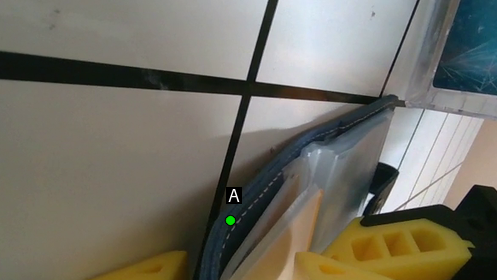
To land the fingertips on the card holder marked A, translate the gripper 0.3cm left, 1.6cm up and 0.1cm forward.
